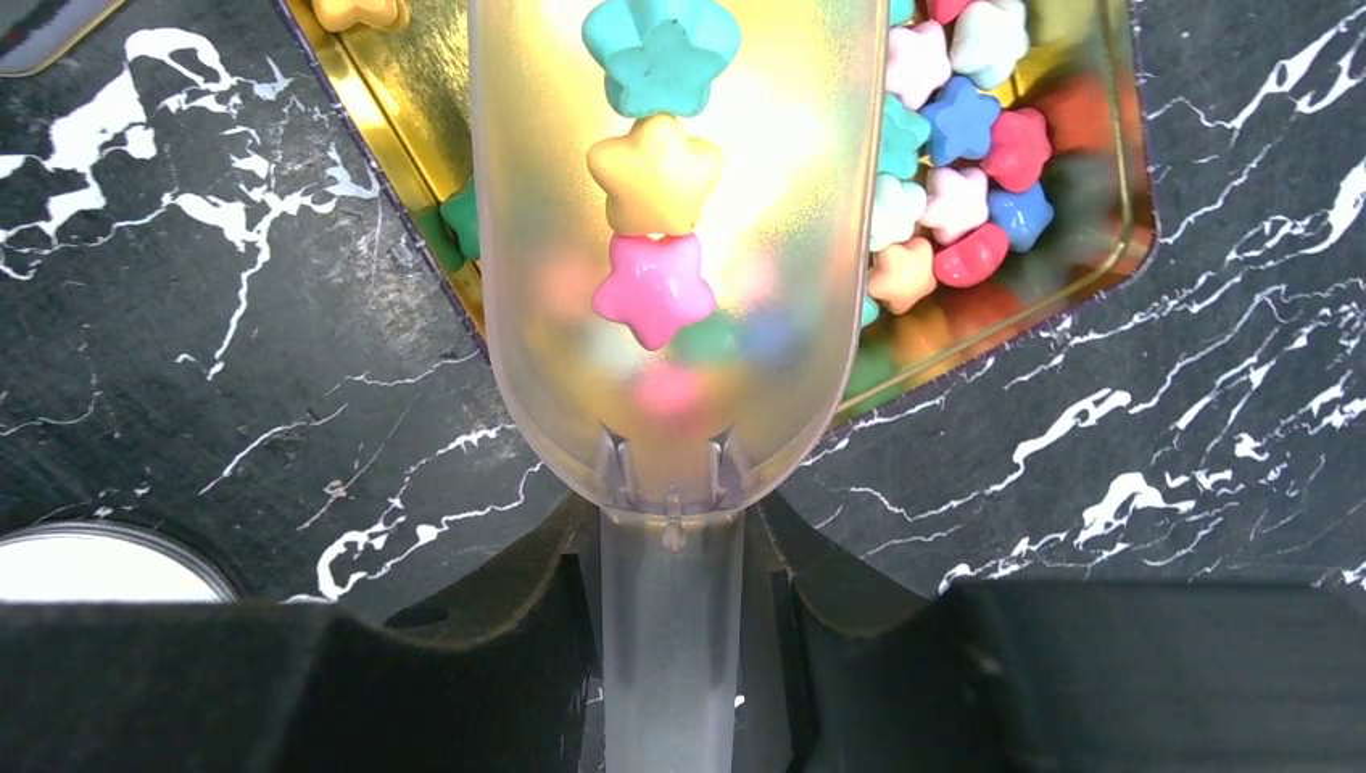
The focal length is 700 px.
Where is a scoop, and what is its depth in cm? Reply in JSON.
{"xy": [670, 422], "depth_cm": 10.8}
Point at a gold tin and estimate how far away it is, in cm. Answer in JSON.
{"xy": [395, 71], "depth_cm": 17.8}
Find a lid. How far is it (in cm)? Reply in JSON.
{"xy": [68, 562], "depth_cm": 20.7}
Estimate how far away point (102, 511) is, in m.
0.209
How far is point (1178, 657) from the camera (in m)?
0.032
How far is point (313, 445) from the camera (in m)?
0.215
